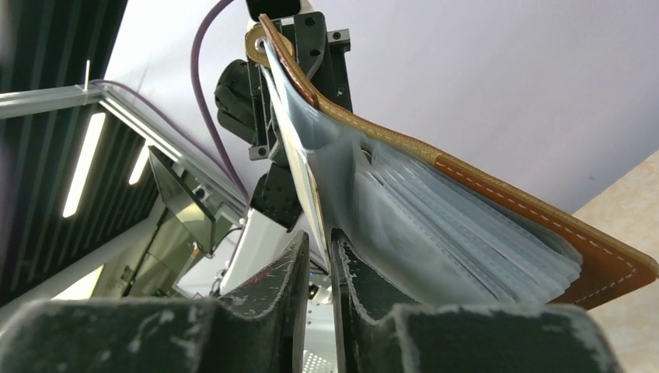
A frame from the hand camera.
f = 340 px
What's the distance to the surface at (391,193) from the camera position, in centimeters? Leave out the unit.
12.4

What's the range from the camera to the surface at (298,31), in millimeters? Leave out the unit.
233

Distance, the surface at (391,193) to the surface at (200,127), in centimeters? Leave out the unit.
73.5

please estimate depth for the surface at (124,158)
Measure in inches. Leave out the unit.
138.8

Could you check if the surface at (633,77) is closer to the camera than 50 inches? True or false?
true

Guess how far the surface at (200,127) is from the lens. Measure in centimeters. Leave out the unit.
77.0

